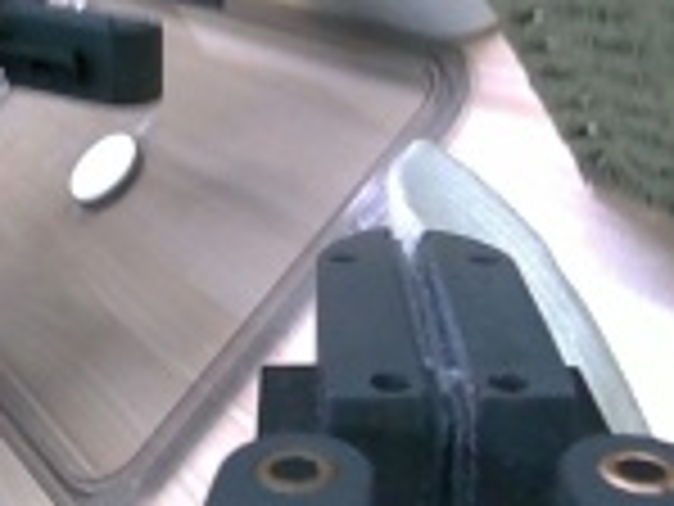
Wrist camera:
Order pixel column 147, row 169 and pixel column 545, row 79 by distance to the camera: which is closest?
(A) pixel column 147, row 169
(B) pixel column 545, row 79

B

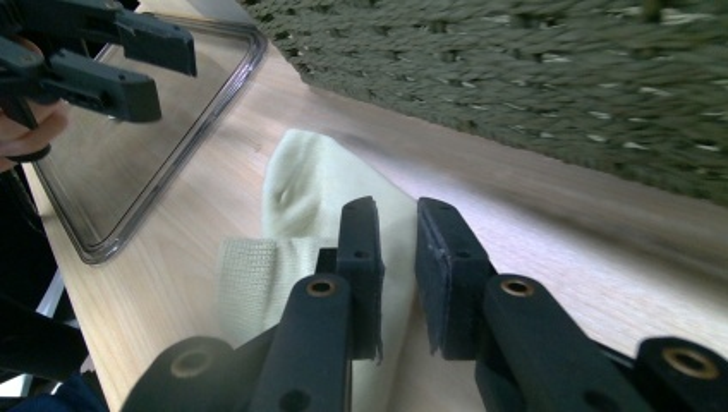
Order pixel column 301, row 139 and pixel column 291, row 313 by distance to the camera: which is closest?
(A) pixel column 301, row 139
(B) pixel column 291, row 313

B

